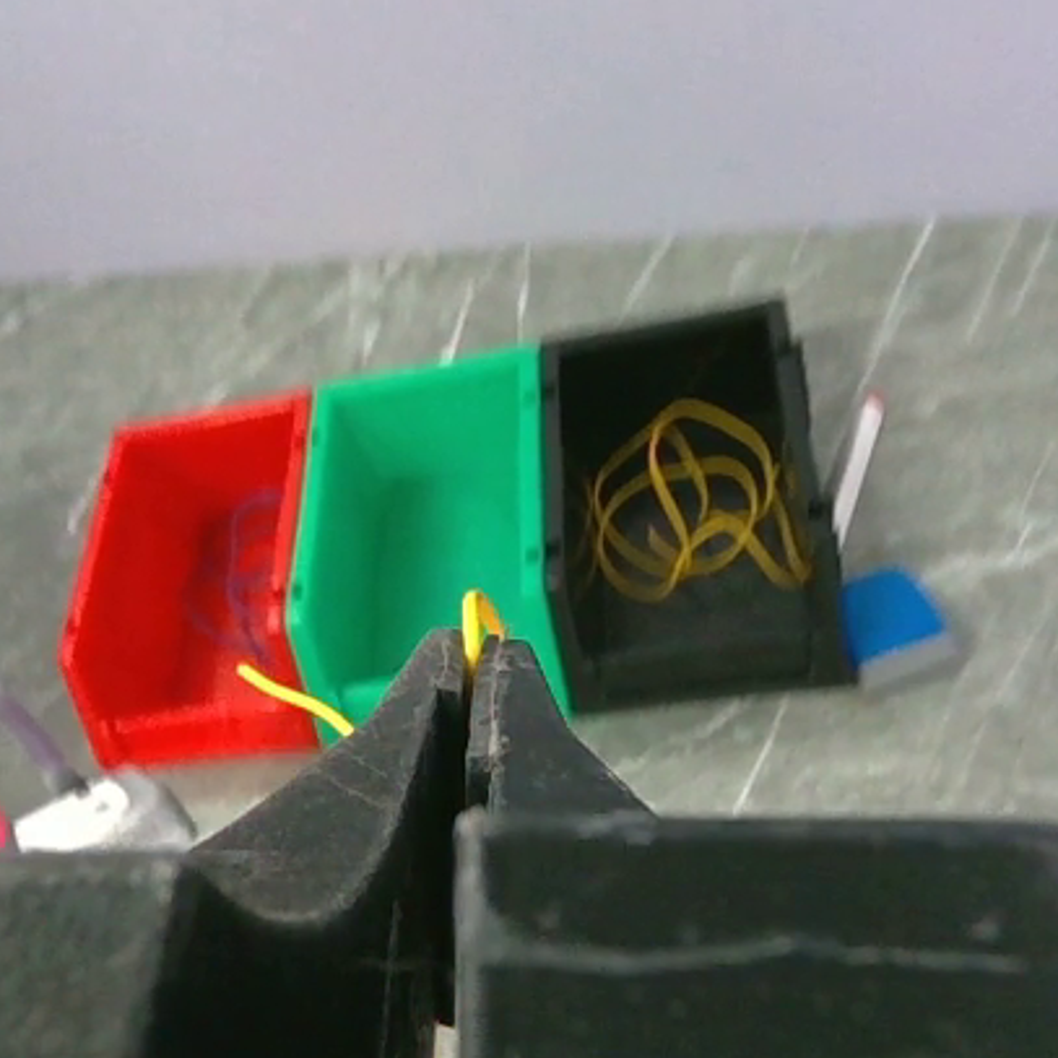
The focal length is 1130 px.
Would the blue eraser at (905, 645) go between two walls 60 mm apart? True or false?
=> True
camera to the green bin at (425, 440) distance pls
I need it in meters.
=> 0.609 m
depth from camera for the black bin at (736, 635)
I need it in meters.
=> 0.482 m
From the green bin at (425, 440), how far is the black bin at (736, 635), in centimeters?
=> 21.3 cm
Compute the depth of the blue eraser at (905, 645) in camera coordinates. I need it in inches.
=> 19.0 in
